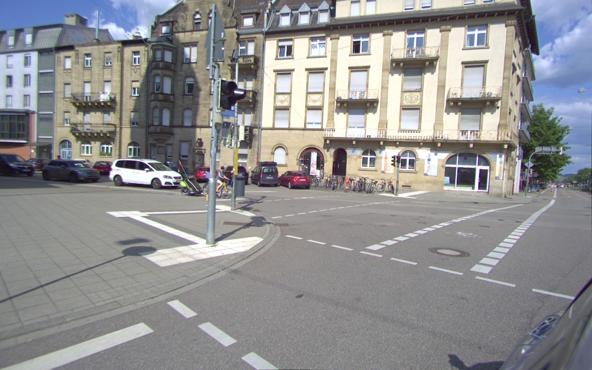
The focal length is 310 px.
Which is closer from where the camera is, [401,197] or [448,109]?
[401,197]

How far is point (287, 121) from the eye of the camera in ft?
106

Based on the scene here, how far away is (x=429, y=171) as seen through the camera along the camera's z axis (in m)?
28.2

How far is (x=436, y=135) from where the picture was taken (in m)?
27.4

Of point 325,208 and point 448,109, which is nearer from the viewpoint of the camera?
point 325,208

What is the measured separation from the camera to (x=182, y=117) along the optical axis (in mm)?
35769

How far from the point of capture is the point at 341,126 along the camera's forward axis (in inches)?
1198

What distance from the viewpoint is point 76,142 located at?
1576 inches

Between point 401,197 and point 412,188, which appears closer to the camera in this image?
point 401,197

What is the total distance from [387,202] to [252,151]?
64.9 feet

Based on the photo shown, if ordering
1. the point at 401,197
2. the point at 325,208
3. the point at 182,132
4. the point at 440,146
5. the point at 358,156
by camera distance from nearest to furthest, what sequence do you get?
the point at 325,208
the point at 401,197
the point at 440,146
the point at 358,156
the point at 182,132

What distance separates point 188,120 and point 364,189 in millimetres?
22048

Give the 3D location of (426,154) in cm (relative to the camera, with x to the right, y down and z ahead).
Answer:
(1275, -251, 2895)

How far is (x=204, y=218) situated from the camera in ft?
30.0

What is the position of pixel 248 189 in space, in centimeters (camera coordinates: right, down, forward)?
(-310, 58, 2191)

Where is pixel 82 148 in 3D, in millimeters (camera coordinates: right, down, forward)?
(-27574, -4151, 40272)

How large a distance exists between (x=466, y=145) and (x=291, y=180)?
16.0 m

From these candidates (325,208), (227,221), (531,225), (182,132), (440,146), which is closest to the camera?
(227,221)

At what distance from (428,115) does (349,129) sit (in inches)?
287

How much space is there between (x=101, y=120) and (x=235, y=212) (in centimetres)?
3642

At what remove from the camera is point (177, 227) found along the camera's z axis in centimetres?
753

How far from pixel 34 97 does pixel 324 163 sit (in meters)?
42.0

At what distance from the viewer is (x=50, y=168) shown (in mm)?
20813
